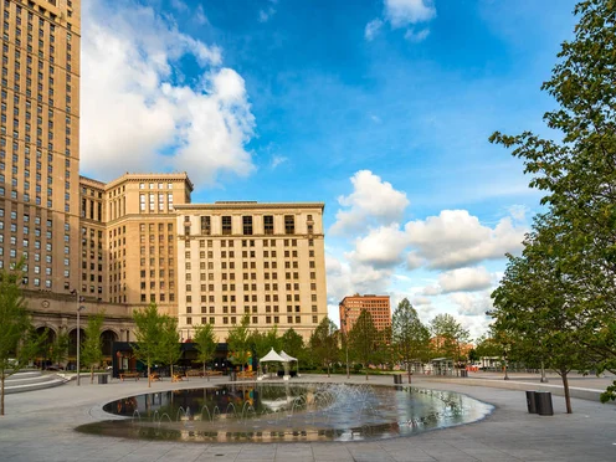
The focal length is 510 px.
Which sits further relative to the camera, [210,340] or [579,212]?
[210,340]

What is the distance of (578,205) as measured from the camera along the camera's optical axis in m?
10.3

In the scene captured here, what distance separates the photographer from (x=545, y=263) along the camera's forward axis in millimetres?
17730

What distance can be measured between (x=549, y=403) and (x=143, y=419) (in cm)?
1839

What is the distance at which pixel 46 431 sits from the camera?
1950 cm

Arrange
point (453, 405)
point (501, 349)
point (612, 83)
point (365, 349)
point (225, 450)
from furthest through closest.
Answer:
point (365, 349)
point (453, 405)
point (501, 349)
point (225, 450)
point (612, 83)

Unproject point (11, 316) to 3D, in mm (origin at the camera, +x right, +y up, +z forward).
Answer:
(-16002, -4594, 27254)

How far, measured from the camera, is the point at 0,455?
48.2 feet

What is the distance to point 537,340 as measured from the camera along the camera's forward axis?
1413 centimetres

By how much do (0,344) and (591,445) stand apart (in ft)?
88.0

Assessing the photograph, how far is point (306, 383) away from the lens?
5478cm

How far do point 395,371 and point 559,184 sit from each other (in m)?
67.1

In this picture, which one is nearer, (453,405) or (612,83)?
(612,83)

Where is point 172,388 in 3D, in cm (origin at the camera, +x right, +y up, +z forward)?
(-1237, -1427, 4604)

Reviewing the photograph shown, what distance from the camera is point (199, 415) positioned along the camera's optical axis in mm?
25277

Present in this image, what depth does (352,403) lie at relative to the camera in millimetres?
30958

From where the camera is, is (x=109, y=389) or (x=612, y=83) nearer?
(x=612, y=83)

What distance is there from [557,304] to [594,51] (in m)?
5.71

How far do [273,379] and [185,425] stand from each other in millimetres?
44113

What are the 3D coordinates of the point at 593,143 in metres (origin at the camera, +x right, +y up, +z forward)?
(5.85, 1.80, 10.52)

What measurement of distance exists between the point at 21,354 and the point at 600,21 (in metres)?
29.3

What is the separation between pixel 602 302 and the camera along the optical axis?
407 inches

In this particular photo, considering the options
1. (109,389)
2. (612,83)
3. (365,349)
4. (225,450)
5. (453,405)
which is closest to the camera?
(612,83)
